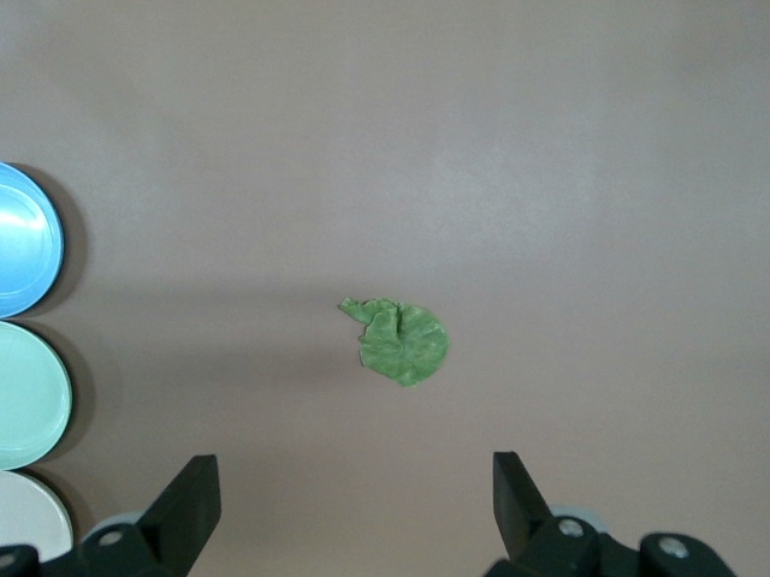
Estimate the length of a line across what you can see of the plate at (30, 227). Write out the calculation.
Actual span ≈ 15.7 cm
Opposite edges: (31, 180), (31, 305)
Apparent span = 305 − 180 = 125 px
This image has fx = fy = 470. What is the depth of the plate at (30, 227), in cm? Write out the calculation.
Depth = focal length × actual span ÷ apparent span = 470 × 15.7 ÷ 125 = 59.0 cm
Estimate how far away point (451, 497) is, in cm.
61.6
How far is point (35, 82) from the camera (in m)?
0.573
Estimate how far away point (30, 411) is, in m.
0.609
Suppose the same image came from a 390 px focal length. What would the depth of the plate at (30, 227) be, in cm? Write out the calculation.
Depth = focal length × actual span ÷ apparent span = 390 × 15.7 ÷ 125 = 49.0 cm
